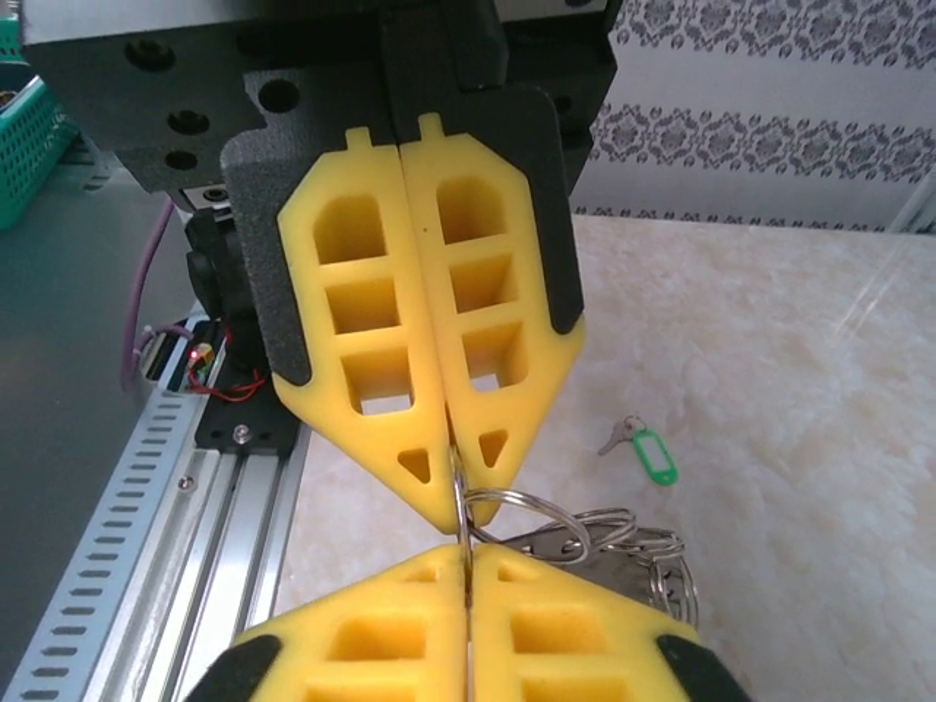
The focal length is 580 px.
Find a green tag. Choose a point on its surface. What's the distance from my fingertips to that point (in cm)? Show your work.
Where the fingertips would meet: pixel (472, 574), depth ≈ 9.3 cm
Green tag: pixel (661, 468), depth ≈ 43.2 cm
Ahead = object depth - fingertip depth = 43.2 - 9.3 = 33.9 cm
Right of the fingertips ≈ 14.5 cm
Down from the fingertips ≈ 4.9 cm
Total distance = sqrt(ahead^2 + right^2 + down^2) = sqrt(33.9^2 + 14.5^2 + 4.9^2) = 37.2 cm
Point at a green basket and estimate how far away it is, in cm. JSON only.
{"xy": [37, 132], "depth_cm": 59.5}
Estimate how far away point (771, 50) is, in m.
0.613
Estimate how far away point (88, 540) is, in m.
0.363
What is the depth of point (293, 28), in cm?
8.9
